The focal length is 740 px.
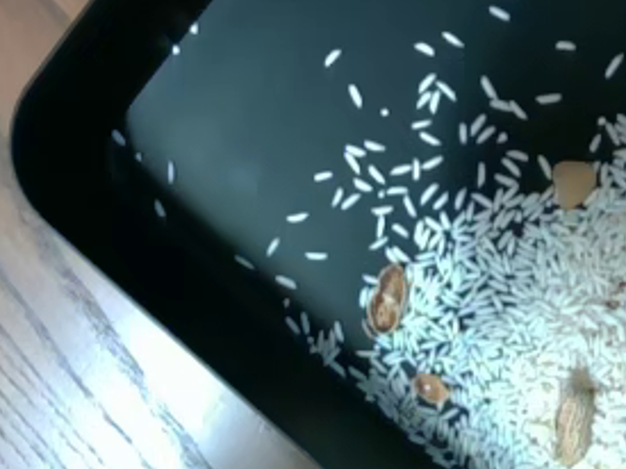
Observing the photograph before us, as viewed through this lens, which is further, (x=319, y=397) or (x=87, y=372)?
(x=87, y=372)

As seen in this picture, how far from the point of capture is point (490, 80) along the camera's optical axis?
212 mm

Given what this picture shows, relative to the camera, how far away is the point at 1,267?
24.6 cm

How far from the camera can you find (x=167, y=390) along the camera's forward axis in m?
0.244

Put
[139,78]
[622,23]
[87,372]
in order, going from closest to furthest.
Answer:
[622,23]
[139,78]
[87,372]

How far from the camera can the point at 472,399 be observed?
0.736 ft

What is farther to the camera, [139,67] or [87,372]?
[87,372]

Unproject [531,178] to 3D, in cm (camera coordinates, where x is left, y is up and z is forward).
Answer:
(-6.4, 1.6, 21.4)

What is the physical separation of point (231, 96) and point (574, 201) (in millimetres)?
106

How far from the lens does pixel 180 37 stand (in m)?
0.224

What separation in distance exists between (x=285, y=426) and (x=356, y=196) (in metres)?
0.071

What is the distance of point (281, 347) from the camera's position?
0.228 m

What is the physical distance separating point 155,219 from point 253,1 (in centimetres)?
7.2

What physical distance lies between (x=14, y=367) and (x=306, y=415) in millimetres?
108

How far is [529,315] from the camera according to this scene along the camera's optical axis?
21.7 cm

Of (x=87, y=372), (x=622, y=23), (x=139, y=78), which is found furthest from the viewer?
(x=87, y=372)

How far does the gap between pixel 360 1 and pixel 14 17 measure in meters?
0.109

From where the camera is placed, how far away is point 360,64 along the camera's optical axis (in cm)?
21.7

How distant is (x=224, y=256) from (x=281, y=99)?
5.1 cm

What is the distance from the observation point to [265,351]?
221 millimetres

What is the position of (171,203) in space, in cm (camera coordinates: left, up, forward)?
(4.4, 0.9, 23.2)

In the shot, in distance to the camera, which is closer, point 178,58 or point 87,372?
point 178,58

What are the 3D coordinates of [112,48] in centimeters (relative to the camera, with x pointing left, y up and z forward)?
(5.4, 5.0, 20.4)
